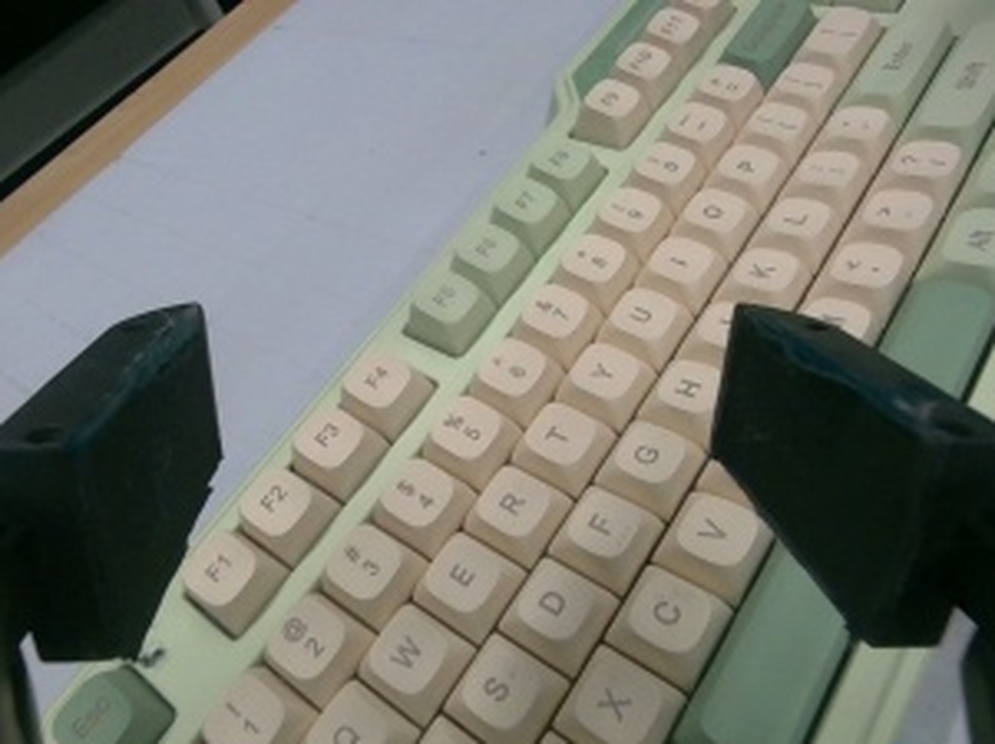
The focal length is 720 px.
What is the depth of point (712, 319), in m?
0.17
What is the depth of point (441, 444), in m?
0.16
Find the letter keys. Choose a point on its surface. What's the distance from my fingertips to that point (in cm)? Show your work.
Where the fingertips would meet: at (462, 366), depth ~ 10.8 cm
Letter keys: at (507, 497), depth ~ 15.4 cm
Ahead = object depth - fingertip depth = 15.4 - 10.8 = 4.6 cm
Right of the fingertips ~ 1.2 cm
Down from the fingertips ~ 2.6 cm
Total distance = sqrt(ahead**2 + right**2 + down**2) = sqrt(4.6**2 + 1.2**2 + 2.6**2) = 5.4 cm
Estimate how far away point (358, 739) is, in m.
0.13
